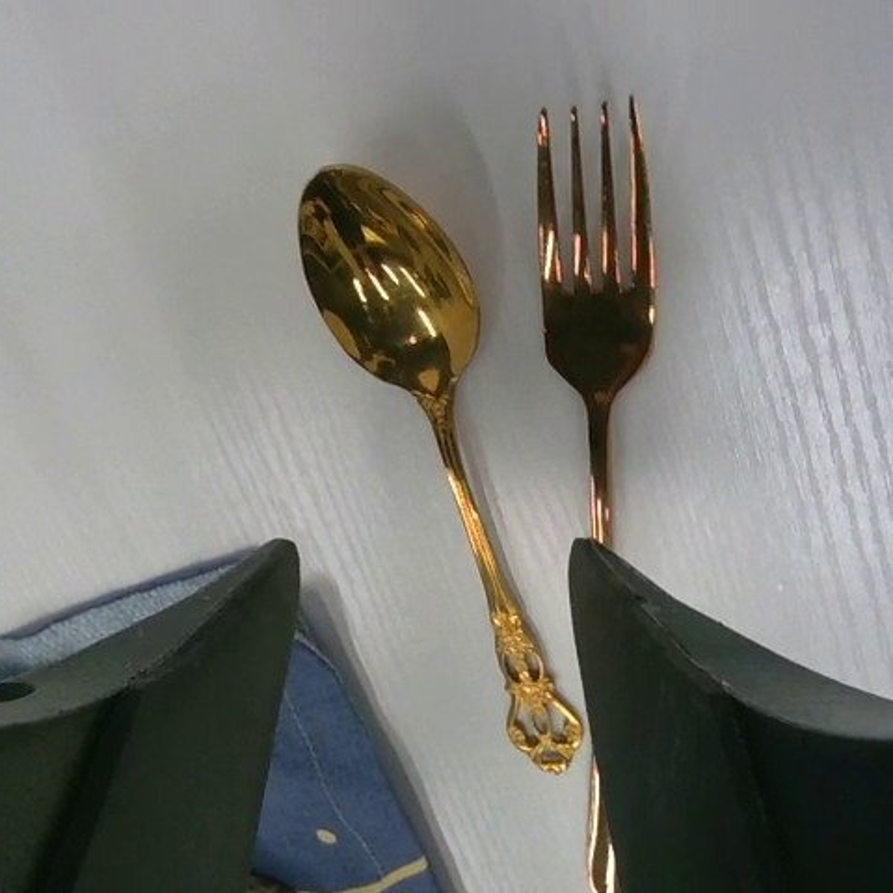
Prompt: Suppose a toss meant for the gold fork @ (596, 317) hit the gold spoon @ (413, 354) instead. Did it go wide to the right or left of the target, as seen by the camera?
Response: left

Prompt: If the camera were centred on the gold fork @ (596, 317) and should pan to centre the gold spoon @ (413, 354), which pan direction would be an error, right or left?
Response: right

